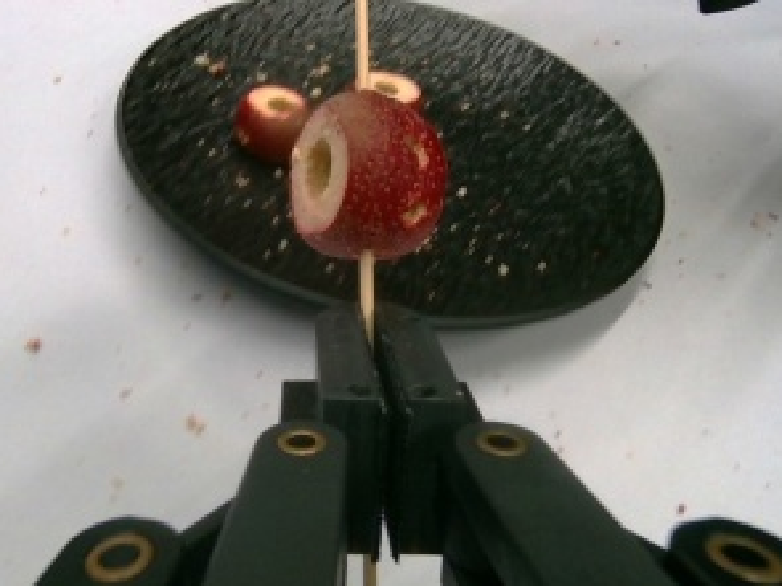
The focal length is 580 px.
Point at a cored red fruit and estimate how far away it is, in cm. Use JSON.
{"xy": [367, 152], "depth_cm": 8.2}
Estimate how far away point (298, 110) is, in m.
0.21
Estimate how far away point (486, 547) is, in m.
0.06
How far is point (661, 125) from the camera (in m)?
0.29
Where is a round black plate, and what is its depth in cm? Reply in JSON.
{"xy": [552, 224], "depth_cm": 21.0}
